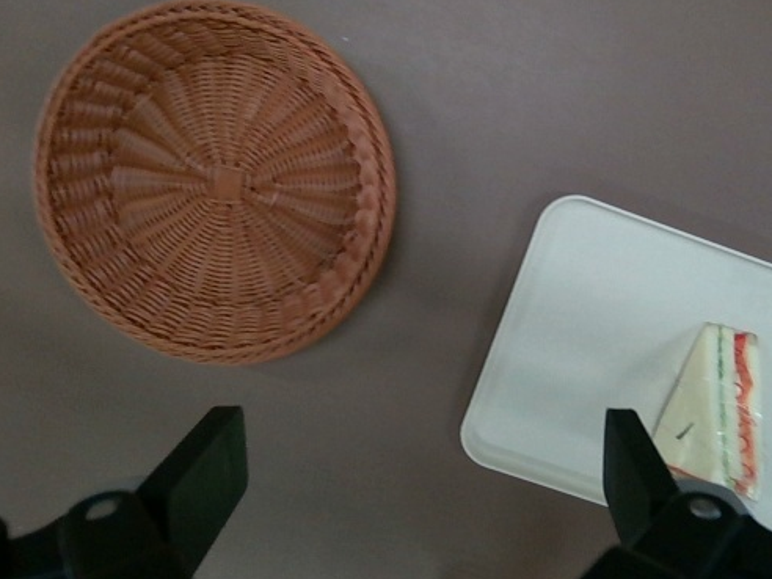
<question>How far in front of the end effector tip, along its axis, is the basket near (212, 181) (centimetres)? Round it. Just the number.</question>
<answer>37</answer>
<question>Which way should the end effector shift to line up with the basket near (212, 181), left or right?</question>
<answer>left</answer>
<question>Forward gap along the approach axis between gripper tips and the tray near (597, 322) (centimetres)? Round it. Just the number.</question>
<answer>37</answer>
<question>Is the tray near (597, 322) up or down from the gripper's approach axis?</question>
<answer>down</answer>
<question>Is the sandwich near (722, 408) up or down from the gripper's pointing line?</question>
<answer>down</answer>
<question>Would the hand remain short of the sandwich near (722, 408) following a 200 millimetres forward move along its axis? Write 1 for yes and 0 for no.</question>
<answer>1</answer>
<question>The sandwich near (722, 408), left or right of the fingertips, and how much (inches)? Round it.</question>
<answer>right: 9</answer>
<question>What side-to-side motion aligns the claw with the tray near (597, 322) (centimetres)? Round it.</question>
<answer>right: 12</answer>
